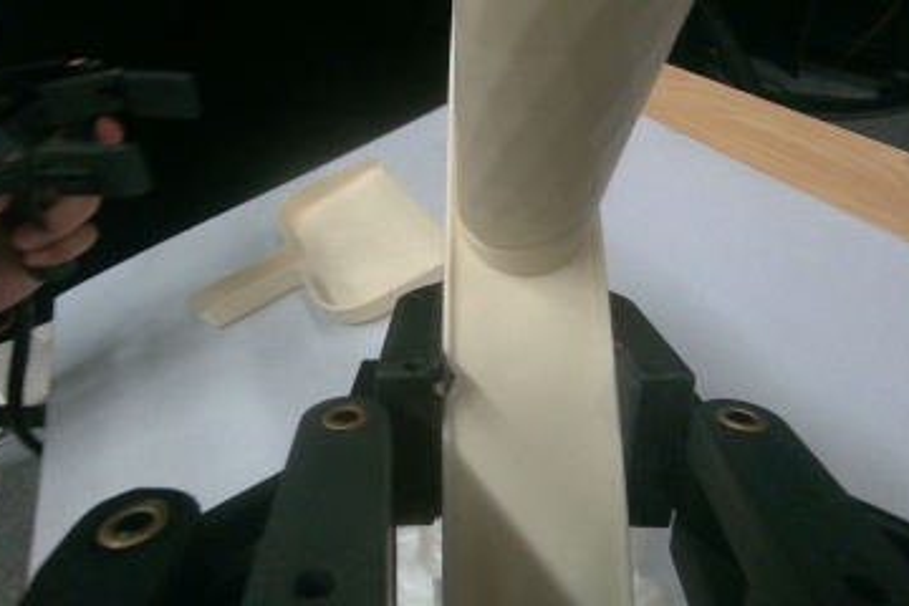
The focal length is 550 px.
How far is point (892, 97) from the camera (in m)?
1.31
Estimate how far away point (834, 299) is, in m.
0.28
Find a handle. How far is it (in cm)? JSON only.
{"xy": [231, 296], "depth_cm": 38.7}
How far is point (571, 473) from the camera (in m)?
0.08
